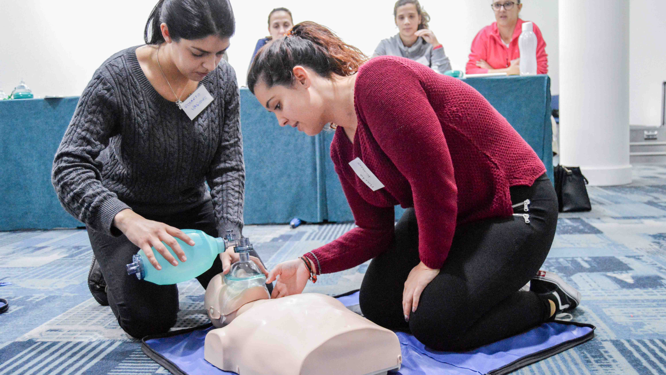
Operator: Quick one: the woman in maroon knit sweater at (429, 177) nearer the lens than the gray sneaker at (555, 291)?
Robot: yes
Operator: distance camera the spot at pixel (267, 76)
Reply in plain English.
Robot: Looking through the camera, the spot at pixel (267, 76) is about 5.5ft away.
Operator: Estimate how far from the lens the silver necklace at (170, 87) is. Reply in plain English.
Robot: The silver necklace at (170, 87) sits 6.4ft from the camera.
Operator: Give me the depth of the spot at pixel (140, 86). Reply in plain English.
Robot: Along the camera's viewing axis, the spot at pixel (140, 86) is 6.2ft out.
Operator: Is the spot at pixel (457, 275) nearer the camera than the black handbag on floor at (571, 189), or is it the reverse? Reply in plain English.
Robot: Of the black handbag on floor at (571, 189) and the spot at pixel (457, 275), the one nearer the lens is the spot at pixel (457, 275).
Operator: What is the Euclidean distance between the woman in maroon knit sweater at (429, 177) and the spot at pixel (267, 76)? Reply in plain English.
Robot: A string stretched from the woman in maroon knit sweater at (429, 177) to the spot at pixel (267, 76) would measure 1.5ft.
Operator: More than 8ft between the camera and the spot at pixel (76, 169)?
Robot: no
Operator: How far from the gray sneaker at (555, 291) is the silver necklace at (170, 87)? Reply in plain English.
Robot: As the crow flies, the silver necklace at (170, 87) to the gray sneaker at (555, 291) is 3.9ft.
